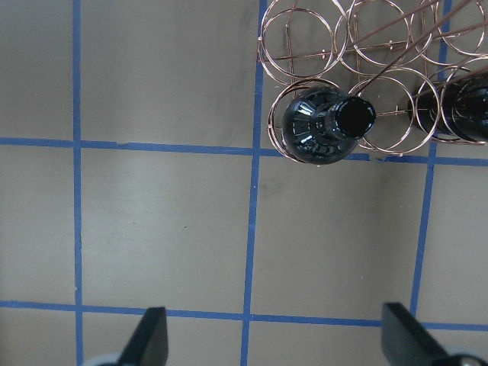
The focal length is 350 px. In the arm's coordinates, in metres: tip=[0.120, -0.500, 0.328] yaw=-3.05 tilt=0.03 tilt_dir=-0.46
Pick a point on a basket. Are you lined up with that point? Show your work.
Basket: pixel (305, 37)
Going straight down, the gripper lands at: (260, 206)
Offset right in the picture ≈ 0.061 m
Offset up in the picture ≈ 0.222 m
Picture right, in the arm's axes = (cos(yaw), sin(yaw)) = (cos(-3.05), sin(-3.05)) = (-0.996, -0.091)
Picture up, in the arm's axes = (-sin(yaw), cos(yaw)) = (0.091, -0.996)
Move = offset right × picture right + offset up × picture up = 0.061 × (-0.996, -0.091) + 0.222 × (0.091, -0.996) = (-0.041, -0.227) m
Target = tip + move = (0.120, -0.500) + (-0.041, -0.227) = (0.079, -0.727) m
Distance to move = √((-0.041)² + (-0.227)²) = 0.231 m
Lined up (within 0.02 m)? 0.231 ≥ 0.02, so no
